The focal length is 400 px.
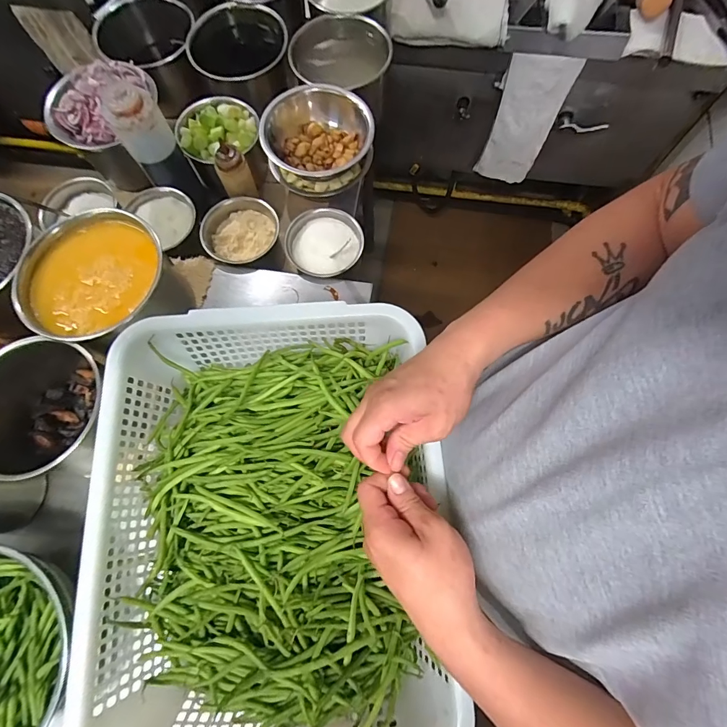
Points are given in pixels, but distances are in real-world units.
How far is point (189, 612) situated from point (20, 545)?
240mm

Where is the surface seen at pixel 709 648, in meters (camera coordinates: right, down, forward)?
(0.148, 0.122, 0.171)

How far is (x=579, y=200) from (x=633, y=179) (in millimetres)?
264

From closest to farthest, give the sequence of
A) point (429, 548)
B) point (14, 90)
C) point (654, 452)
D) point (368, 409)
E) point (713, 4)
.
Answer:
point (654, 452), point (429, 548), point (368, 409), point (713, 4), point (14, 90)

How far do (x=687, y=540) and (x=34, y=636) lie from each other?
55.3 cm

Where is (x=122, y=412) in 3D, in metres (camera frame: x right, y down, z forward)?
(-0.260, 0.053, 0.432)

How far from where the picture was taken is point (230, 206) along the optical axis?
2.058ft

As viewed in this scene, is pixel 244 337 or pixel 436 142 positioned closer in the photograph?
pixel 244 337

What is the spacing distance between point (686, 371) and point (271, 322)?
369 mm

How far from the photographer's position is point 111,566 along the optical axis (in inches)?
15.38

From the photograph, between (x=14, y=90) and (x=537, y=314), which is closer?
(x=537, y=314)

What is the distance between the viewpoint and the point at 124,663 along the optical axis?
1.280 feet

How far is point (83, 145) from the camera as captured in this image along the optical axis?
0.624 m

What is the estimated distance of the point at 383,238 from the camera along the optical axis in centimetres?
160.5

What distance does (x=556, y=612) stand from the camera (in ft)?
0.893

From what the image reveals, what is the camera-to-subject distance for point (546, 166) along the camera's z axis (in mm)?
1137

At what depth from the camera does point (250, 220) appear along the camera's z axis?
2.050 ft

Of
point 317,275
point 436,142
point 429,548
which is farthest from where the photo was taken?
point 436,142

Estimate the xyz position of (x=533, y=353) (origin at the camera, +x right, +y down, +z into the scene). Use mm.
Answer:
(149, -8, 351)

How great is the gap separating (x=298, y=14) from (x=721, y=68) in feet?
2.773

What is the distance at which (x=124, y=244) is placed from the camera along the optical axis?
501 mm

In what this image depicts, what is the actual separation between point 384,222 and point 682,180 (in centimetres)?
134.8

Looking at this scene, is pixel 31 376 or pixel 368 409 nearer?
pixel 368 409
